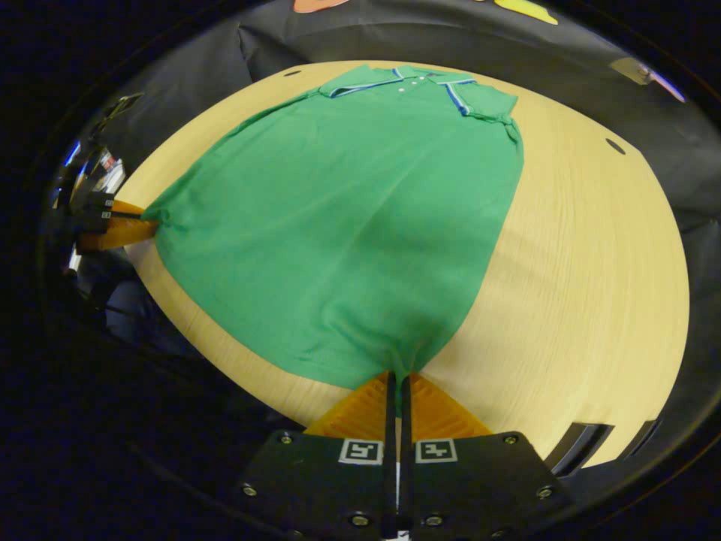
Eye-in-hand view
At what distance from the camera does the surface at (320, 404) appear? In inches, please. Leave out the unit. 5.4
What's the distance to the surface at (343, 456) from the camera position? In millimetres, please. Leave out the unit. 57
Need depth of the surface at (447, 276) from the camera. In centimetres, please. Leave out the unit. 15.2
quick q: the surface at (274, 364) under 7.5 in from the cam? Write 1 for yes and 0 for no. 1
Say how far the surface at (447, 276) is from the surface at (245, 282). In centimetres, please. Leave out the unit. 14.9
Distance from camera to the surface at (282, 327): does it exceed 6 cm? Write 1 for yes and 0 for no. 1
